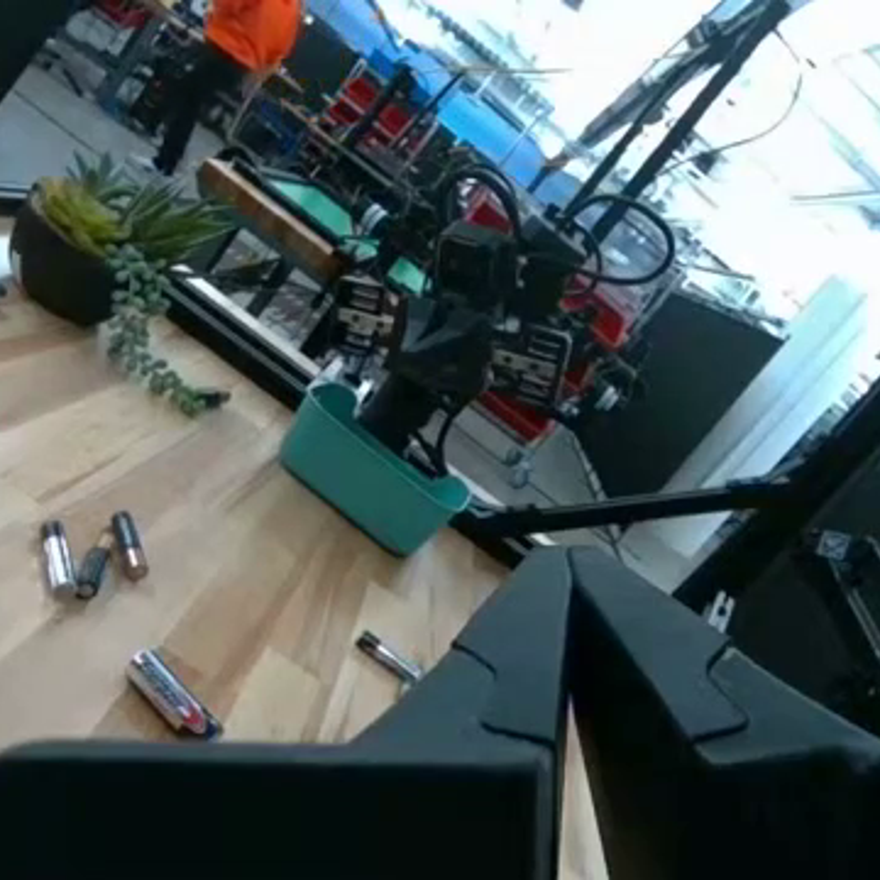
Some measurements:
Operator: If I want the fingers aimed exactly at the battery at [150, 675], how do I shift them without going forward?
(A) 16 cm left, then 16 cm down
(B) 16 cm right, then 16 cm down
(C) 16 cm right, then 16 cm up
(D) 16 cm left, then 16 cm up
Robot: (A)
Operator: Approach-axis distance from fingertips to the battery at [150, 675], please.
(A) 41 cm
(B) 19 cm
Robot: (B)
